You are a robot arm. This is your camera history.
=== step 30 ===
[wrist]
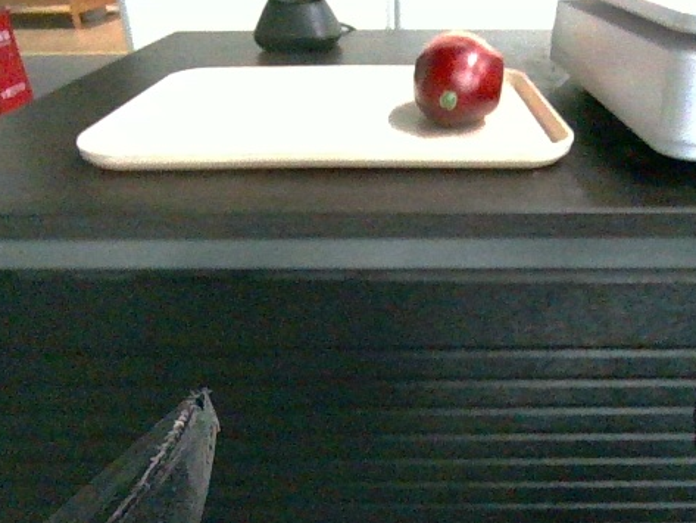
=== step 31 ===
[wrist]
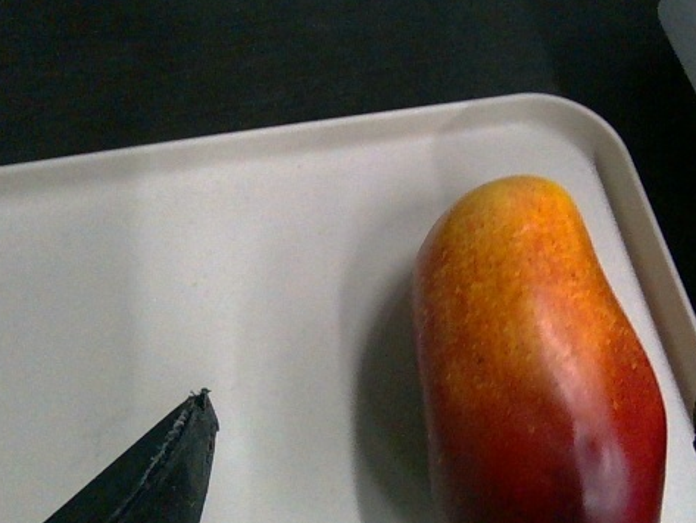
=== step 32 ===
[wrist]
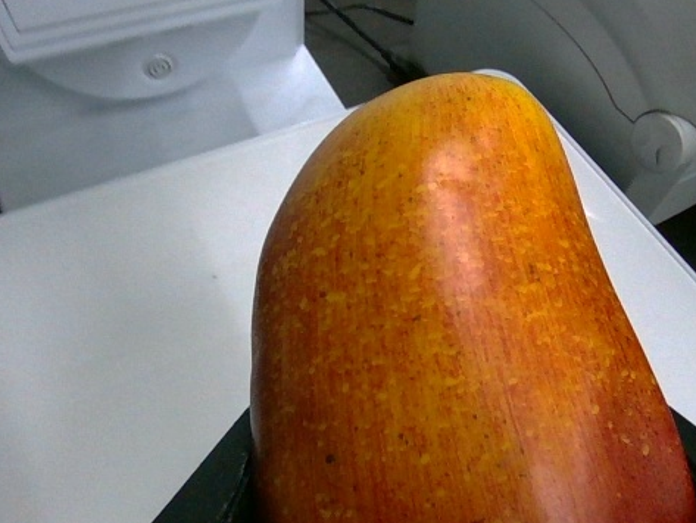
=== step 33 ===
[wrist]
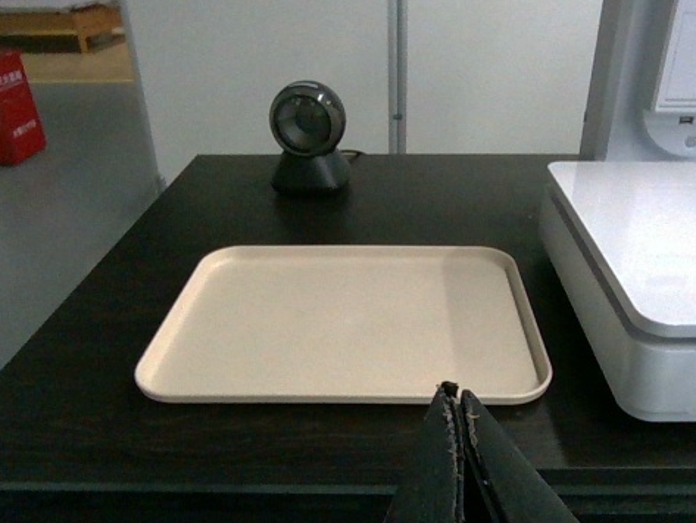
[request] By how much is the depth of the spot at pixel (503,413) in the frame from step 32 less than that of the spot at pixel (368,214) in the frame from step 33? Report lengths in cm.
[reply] 63.5 cm
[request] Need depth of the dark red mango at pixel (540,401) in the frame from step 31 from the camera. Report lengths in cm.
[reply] About 12.7 cm
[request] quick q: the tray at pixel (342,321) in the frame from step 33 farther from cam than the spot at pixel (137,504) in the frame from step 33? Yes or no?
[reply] Yes
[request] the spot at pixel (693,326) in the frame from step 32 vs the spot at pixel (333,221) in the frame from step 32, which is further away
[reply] The spot at pixel (693,326) in the frame from step 32
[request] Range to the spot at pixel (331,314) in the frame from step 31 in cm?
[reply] About 20.0 cm
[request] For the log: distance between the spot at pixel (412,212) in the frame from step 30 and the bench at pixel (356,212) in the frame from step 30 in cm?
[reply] About 2.9 cm
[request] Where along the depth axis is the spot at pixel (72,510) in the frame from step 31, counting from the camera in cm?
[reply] About 7.5 cm
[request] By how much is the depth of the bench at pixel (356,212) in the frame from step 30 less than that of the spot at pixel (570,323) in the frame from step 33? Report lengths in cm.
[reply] 17.7 cm
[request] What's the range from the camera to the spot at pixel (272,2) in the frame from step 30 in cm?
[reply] About 69.2 cm
